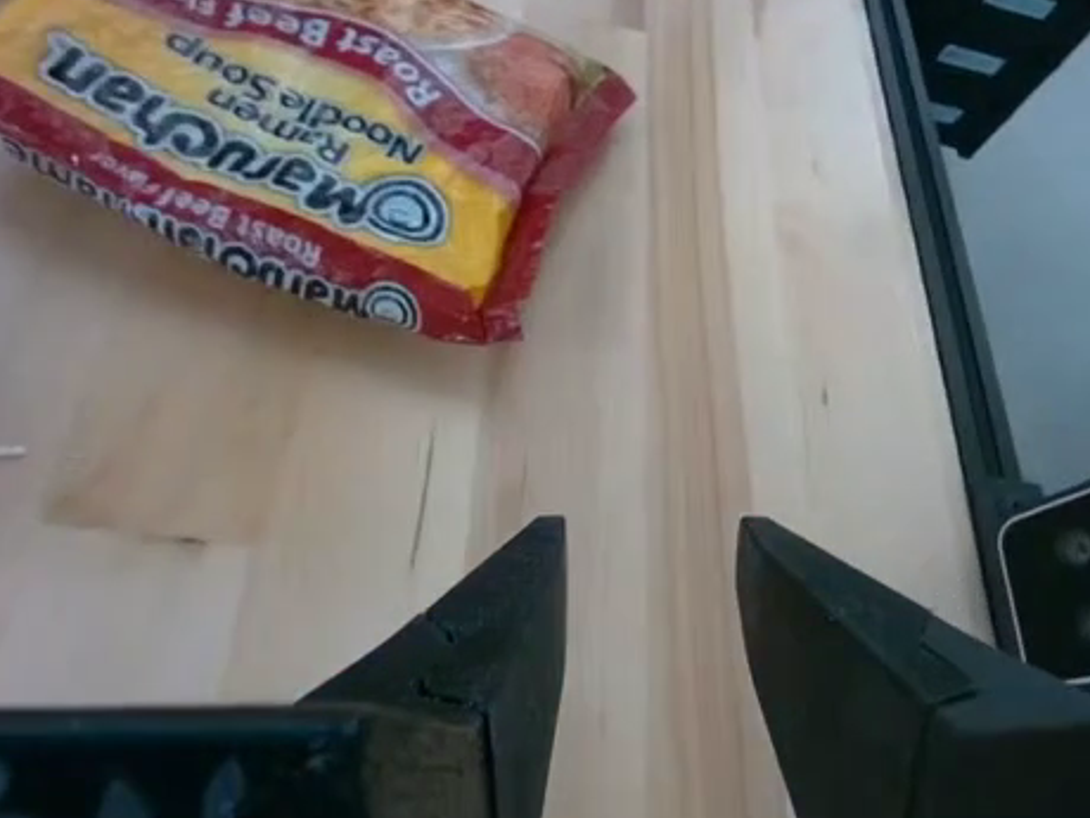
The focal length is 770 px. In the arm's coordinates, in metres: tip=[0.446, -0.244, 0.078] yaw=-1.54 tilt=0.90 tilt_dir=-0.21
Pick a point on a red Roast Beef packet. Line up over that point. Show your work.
Red Roast Beef packet: at (271, 145)
Where the gripper would land: (538, 656)
Gap right in the image ≈ -0.077 m
Gap up in the image ≈ 0.111 m
Image right, in the arm's axes = (cos(yaw), sin(yaw)) = (cos(-1.54), sin(-1.54)) = (0.031, -1.000)
Image up, in the arm's axes = (-sin(yaw), cos(yaw)) = (1.000, 0.031)
Move = gap right * image right + gap up * image up = -0.077 * (0.031, -1.000) + 0.111 * (1.000, 0.031) = (0.109, 0.080) m
New position = tip + move = (0.446, -0.244) + (0.109, 0.080) = (0.555, -0.164) m
Length of the move = sqrt(0.109^2 + 0.080^2) = 0.135 m
Lined up already (within 0.02 m)? 0.135 >= 0.02, so no
